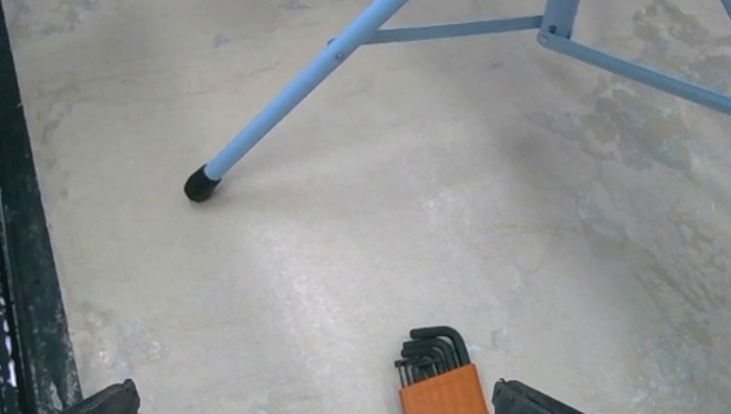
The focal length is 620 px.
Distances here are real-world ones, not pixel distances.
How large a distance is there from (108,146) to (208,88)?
94 millimetres

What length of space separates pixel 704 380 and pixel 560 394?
8.3 centimetres

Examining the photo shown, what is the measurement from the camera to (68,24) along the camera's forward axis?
56.3 cm

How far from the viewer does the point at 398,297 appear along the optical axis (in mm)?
402

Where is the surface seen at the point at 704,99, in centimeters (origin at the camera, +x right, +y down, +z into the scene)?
(18.6, -5.8, 35.2)

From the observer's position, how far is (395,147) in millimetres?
466

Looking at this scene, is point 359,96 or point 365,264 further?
point 359,96

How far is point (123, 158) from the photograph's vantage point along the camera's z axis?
0.477 metres

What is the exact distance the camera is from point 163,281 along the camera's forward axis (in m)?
0.417

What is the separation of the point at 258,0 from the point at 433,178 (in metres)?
0.248

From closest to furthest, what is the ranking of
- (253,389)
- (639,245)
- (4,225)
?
(253,389), (639,245), (4,225)

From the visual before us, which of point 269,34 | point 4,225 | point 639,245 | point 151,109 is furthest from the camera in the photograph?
point 269,34

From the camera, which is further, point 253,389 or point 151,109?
point 151,109

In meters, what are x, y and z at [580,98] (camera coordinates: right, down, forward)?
(0.161, -0.081, 0.480)

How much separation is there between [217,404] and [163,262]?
113mm

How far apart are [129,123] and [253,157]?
0.377ft

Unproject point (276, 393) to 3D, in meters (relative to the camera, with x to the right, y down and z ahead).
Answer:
(-0.056, 0.116, 0.372)

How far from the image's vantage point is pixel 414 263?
41.4cm

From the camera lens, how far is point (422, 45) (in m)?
0.518

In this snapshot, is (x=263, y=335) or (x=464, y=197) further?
(x=464, y=197)

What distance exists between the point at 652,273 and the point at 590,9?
0.242 metres

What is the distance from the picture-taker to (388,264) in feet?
1.361

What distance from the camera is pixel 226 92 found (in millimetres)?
506
